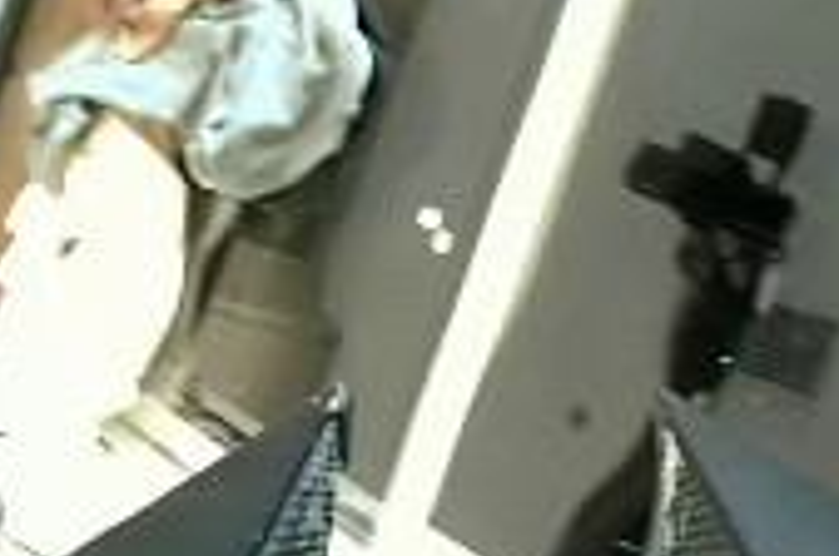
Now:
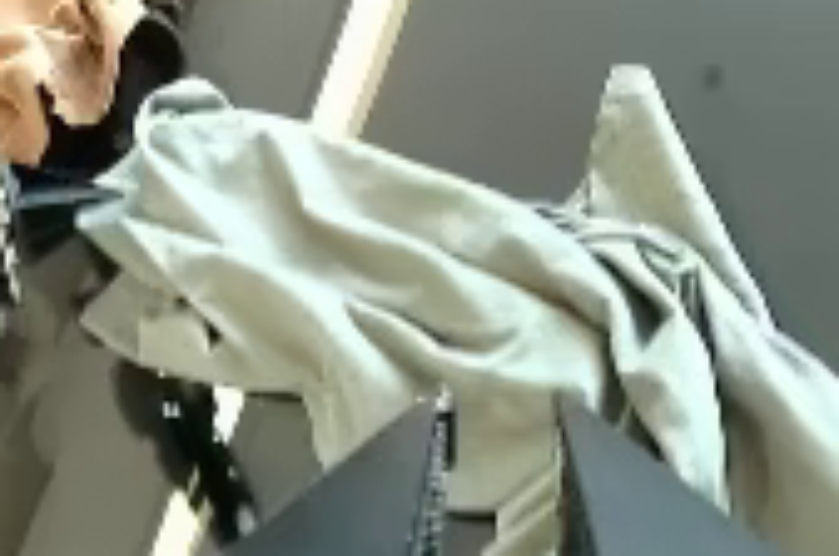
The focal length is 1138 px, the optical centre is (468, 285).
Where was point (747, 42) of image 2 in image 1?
out of view
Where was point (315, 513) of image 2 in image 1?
on the gripper
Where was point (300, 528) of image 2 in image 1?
on the gripper
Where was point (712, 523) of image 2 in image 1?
on the gripper
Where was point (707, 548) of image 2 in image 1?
on the gripper
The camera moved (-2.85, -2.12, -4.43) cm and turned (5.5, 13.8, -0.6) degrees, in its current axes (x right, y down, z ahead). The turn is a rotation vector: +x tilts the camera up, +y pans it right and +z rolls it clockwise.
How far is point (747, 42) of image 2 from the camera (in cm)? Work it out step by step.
Same point in image 1: out of view, so can't triangulate
Depth by eye ≈ 58.4 cm
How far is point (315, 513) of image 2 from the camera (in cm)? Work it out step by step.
Same point in image 1: it moves with the camera, so can't triangulate
Depth by eye ≈ 12.3 cm
